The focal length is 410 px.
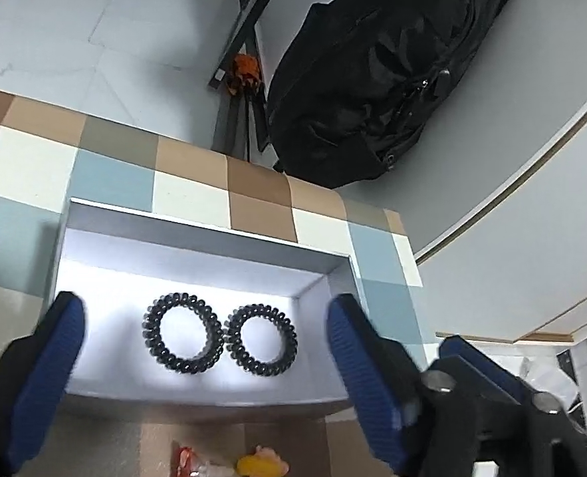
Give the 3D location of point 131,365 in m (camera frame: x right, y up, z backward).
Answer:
(-0.086, -0.072, -0.207)

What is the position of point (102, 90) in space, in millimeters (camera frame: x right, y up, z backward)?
(-461, 362, -877)

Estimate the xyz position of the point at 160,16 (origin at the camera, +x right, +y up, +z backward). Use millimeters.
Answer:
(-433, 768, -1211)

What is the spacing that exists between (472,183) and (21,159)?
0.488 meters

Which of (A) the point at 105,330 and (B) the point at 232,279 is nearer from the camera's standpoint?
(A) the point at 105,330

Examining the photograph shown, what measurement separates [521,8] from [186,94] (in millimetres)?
877

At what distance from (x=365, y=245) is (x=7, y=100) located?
338mm

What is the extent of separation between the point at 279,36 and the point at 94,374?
1165mm

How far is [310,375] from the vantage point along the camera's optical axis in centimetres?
27.1

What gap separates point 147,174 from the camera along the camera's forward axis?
28.9 centimetres

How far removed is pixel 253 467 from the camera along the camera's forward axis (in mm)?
200

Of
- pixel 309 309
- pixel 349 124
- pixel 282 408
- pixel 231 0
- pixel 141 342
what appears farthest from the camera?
pixel 231 0

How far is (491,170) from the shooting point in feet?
1.519

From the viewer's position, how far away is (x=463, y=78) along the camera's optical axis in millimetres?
514

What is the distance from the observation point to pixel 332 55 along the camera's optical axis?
20.57 inches

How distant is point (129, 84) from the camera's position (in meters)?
0.944

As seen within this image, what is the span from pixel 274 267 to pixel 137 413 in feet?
0.413

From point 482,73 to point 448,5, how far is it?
4.87 inches

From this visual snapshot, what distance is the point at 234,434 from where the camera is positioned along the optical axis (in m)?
0.221

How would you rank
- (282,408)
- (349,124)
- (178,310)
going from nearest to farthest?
(282,408) → (178,310) → (349,124)

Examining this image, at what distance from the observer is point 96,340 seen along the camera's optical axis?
7.96 inches

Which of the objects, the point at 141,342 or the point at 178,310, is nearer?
the point at 141,342

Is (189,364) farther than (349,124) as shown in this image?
No
